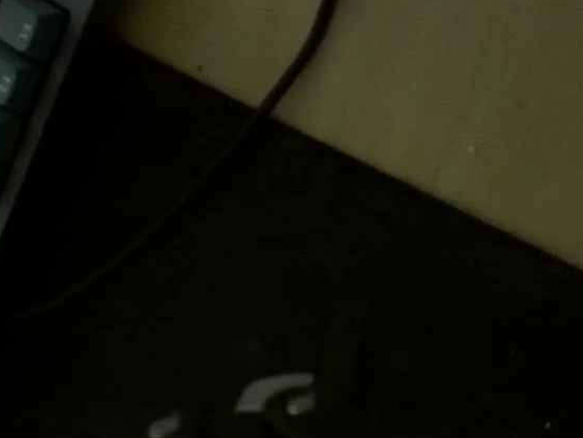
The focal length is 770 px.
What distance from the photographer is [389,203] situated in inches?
10.79

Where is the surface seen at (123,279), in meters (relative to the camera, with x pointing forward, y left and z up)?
(0.313, 0.063, -0.024)

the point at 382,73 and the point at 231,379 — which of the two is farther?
the point at 231,379

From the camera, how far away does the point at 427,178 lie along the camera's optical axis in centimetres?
26.8

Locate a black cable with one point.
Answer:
[323, 21]

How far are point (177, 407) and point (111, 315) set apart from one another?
44 millimetres

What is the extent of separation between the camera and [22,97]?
0.896ft

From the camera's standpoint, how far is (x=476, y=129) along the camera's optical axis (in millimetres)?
260

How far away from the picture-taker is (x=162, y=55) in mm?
292

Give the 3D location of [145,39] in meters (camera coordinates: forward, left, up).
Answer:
(0.293, 0.050, 0.064)

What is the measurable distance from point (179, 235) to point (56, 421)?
9.9cm

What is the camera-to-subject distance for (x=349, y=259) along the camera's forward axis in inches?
11.13

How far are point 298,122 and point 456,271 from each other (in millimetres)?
78

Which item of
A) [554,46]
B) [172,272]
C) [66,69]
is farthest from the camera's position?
[172,272]

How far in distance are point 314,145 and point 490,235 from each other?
7.1cm

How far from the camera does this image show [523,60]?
0.250 meters

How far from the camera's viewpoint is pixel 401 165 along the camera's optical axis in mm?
271

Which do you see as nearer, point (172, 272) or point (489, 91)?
point (489, 91)
